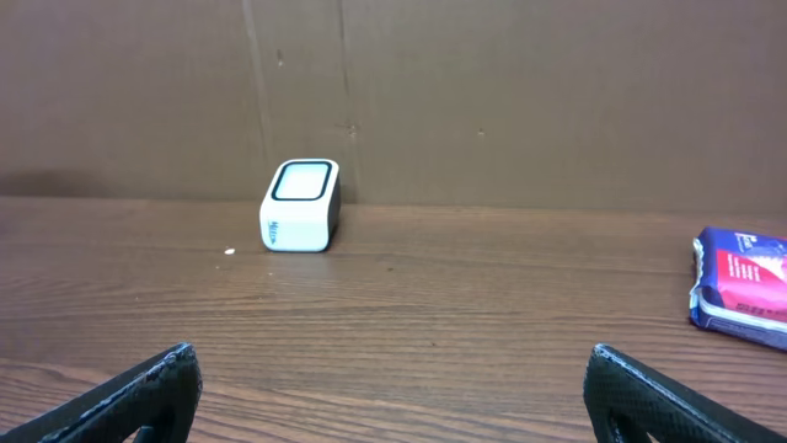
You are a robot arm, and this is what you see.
### Project the fingertip-to-white barcode scanner located at column 301, row 206 vector onto the approach axis: how long is it? Tell me briefly.
Roughly 397 mm.

### Quick check: fingertips to the pink-and-purple packet located at column 742, row 279, along the approach axis, how far? Tell me briefly.
That'd be 214 mm.

### how much do we shift the wrist sideways to center the fingers on the white barcode scanner located at column 301, row 206
Tell me briefly.
It comes to 115 mm to the left.

